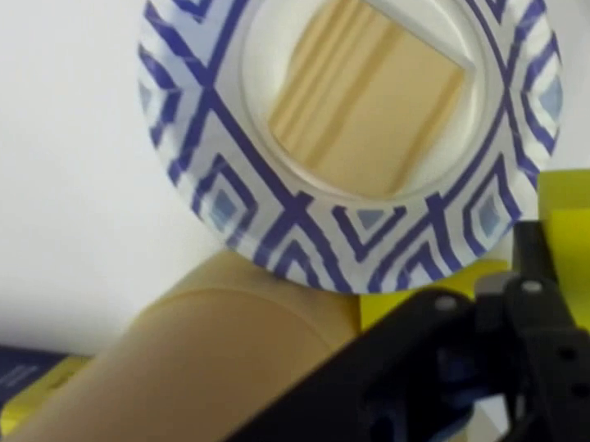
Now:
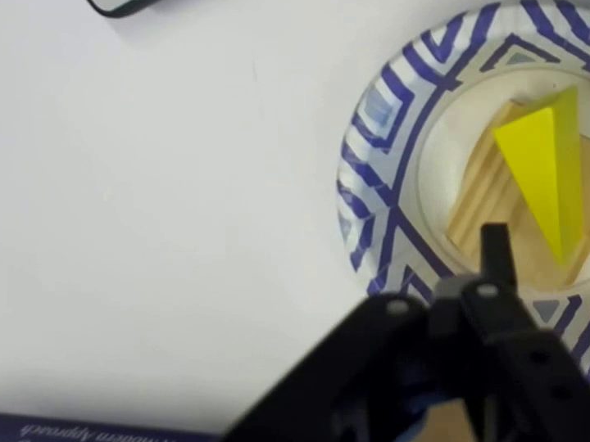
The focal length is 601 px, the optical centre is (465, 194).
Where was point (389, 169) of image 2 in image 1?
[204, 42]
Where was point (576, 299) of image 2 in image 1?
[401, 210]
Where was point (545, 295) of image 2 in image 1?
[371, 204]
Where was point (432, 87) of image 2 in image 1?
out of view
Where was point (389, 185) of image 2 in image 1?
[203, 61]
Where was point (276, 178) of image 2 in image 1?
[88, 54]
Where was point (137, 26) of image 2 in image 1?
out of view
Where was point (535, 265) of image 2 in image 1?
[360, 168]
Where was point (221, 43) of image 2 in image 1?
out of view
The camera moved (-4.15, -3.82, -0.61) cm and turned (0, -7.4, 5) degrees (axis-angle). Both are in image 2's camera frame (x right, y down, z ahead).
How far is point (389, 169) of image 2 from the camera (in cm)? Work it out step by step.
Match in image 1: (204, 42)
Lens distortion: small
Corrected for the turn = (204, 42) rotated by (0, 7.4, -5) degrees = (280, 68)
Disparity in x = 280 - 389 = -109 px
Pixels from centre = 280 - 465 = -185 px
Depth = (focal length * move right - pixels from centre * move ahead) / disparity = (601 * (-4.15) - (-185) * (-0.61)) / (-109) = (-2494.15 - 112.85) / (-109) = -2607 / (-109) = 23.9 cm
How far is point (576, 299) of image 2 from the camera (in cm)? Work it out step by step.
Match in image 1: (401, 210)
Lens distortion: small
Corrected for the turn = (401, 210) rotated by (0, 7.4, -5) degrees = (480, 212)
Disparity in x = 480 - 576 = -96 px
Pixels from centre = 480 - 465 = 15 px
Depth = (focal length * move right - pixels from centre * move ahead) / disparity = (601 * (-4.15) - 15 * (-0.61)) / (-96) = (-2494.15 - (-9.15)) / (-96) = -2485 / (-96) = 25.9 cm
